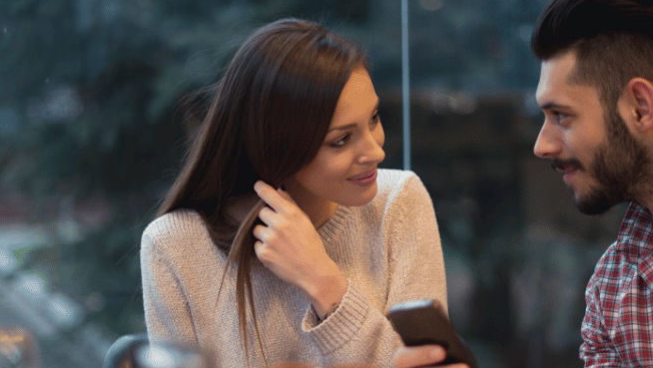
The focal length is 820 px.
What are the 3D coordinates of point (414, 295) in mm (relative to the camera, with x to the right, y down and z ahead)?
(133, 168, 1234)

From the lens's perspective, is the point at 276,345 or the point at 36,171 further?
the point at 36,171

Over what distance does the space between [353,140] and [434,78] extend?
0.73m

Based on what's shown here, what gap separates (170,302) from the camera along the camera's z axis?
1278 mm

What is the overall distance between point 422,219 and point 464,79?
26.1 inches

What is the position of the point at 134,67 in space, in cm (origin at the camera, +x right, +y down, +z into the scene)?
(-43, -26, 186)

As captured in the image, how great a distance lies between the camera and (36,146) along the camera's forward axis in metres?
1.59

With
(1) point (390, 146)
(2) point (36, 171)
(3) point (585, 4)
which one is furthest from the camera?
(1) point (390, 146)

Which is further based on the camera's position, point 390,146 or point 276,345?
point 390,146

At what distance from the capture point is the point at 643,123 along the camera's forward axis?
114 centimetres

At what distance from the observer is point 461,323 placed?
197 cm

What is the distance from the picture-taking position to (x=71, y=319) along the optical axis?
1579 millimetres

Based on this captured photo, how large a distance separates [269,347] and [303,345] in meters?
0.06

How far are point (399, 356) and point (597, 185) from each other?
0.47 m

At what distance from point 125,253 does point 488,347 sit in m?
0.90

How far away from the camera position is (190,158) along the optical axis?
134 cm

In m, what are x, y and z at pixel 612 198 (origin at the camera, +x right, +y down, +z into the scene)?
(0.40, 0.02, 1.15)

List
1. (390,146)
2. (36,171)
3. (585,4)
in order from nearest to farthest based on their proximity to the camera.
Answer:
(585,4)
(36,171)
(390,146)

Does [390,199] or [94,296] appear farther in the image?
[94,296]

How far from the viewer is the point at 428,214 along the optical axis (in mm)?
1344

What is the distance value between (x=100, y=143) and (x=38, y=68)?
22cm

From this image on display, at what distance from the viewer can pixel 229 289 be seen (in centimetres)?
126

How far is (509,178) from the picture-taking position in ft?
6.80
